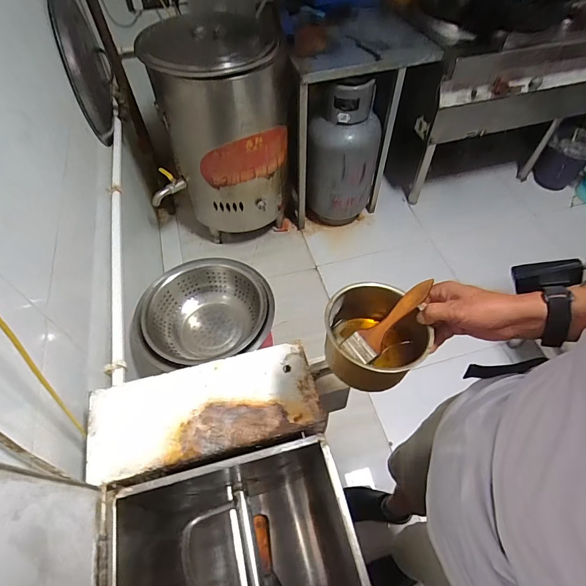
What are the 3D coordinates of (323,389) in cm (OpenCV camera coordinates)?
(5.6, 18.1, 68.9)

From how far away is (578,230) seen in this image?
195.8cm

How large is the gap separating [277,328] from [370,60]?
1081 mm

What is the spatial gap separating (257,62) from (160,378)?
3.429ft

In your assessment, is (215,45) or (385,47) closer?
(215,45)

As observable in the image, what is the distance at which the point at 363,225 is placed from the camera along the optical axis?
190.1 cm

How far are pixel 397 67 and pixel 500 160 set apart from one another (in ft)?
3.84

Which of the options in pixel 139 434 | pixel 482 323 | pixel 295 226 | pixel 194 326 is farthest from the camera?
pixel 295 226

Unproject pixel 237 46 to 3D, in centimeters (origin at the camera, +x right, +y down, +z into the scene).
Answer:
(-20.1, -88.2, 133.6)

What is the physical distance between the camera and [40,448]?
537mm

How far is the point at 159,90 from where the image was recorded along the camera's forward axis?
1273mm

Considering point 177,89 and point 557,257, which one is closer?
point 177,89

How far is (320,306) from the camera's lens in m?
1.68

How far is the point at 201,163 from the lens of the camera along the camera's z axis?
55.96 inches

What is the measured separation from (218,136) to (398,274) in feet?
3.62

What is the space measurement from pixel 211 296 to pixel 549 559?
969mm

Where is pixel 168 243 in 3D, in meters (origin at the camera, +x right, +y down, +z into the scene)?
(-0.613, -0.244, 1.821)

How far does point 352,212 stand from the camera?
1.84m

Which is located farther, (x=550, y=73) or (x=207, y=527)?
(x=550, y=73)

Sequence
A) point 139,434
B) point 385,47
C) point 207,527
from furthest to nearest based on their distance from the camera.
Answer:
point 385,47
point 207,527
point 139,434

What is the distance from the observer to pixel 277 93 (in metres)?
1.33

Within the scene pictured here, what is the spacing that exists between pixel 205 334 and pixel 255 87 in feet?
2.72

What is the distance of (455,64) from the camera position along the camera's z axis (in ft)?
4.47
